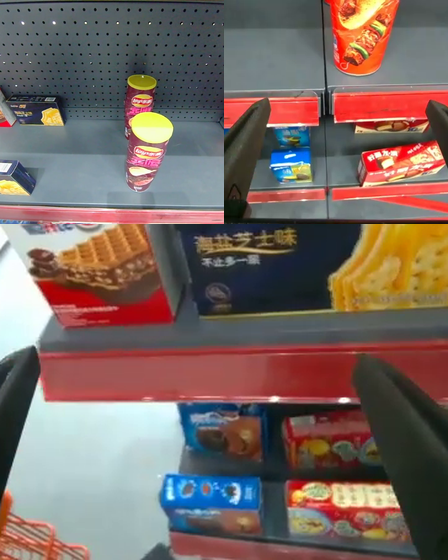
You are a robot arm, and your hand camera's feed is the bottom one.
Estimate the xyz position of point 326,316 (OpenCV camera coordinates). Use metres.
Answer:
(0.066, -0.049, 0.276)

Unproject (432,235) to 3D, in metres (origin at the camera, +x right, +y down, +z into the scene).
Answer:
(0.108, -0.082, 0.228)

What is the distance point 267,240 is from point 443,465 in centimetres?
18.0

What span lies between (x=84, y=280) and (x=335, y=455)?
1.469 feet

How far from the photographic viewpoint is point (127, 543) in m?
1.16

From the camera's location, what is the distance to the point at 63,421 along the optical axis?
1.47 meters

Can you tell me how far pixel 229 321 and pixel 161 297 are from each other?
50 millimetres

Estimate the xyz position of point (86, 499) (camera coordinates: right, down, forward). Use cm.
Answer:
(-43.8, 34.9, 125.6)

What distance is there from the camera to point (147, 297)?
280mm

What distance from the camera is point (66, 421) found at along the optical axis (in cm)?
146.3

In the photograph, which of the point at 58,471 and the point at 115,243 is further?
the point at 58,471

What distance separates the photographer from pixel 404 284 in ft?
0.84

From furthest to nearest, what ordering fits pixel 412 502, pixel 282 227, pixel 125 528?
1. pixel 125 528
2. pixel 282 227
3. pixel 412 502

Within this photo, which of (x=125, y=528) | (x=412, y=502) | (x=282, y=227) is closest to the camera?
(x=412, y=502)

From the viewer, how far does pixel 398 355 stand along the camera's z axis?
26.3 cm

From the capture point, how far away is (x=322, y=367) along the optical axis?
10.72 inches

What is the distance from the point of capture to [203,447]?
66.1 cm

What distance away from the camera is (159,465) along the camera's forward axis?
4.270 ft

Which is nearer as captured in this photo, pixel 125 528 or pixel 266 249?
pixel 266 249

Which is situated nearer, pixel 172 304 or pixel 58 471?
pixel 172 304

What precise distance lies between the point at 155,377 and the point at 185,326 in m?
0.04

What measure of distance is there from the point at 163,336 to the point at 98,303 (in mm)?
54

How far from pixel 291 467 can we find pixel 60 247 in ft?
1.58
